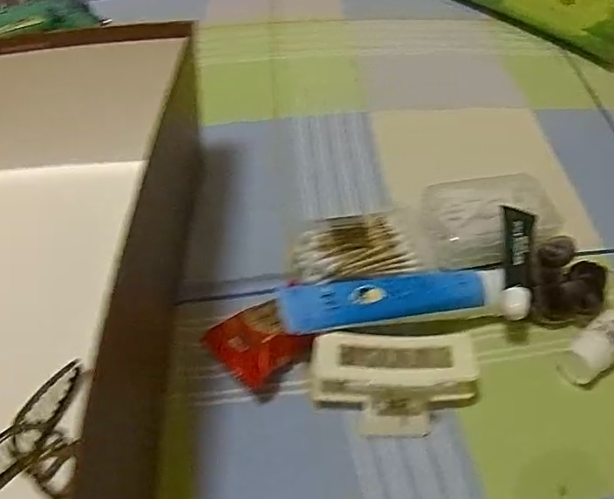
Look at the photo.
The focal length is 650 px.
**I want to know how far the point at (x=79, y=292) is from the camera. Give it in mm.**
389 mm

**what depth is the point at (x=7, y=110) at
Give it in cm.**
43 cm

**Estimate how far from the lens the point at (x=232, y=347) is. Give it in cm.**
35 cm

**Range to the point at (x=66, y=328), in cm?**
37 cm

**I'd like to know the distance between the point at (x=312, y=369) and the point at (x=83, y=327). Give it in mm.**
140 mm

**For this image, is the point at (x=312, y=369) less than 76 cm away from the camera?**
Yes

